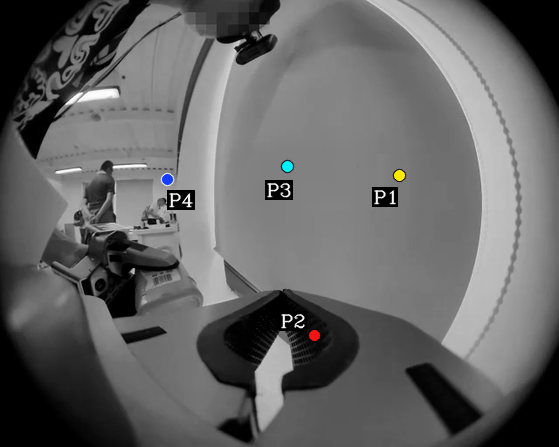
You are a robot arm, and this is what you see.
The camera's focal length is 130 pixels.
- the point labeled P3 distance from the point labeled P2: 25.5 centimeters
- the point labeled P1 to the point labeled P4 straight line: 512.2 centimeters
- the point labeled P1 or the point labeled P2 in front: The point labeled P2
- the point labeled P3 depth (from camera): 24.6 centimeters
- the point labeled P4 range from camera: 332.1 centimeters
